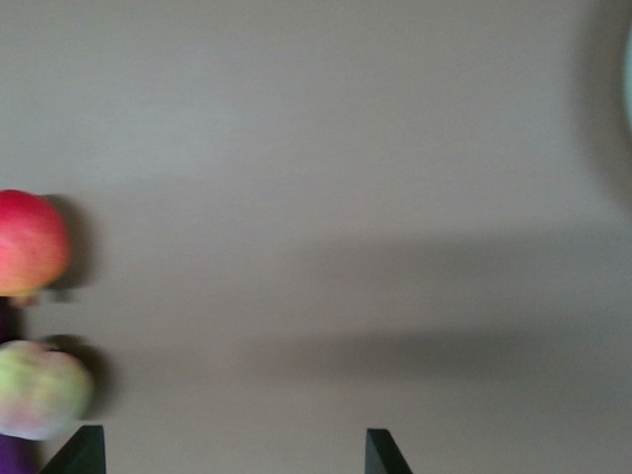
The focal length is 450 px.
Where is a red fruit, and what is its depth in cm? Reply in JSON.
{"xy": [7, 243], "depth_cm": 30.0}
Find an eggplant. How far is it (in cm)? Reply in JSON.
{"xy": [9, 458], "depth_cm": 37.7}
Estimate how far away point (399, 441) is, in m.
0.360
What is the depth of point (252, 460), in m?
0.382
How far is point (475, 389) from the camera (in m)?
0.343
